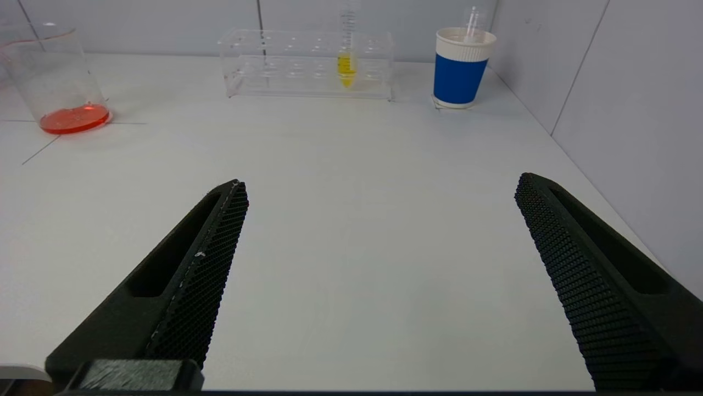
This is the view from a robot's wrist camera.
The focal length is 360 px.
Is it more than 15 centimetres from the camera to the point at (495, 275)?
yes

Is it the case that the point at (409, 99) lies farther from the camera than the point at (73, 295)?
yes

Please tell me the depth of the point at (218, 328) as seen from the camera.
22.9 centimetres

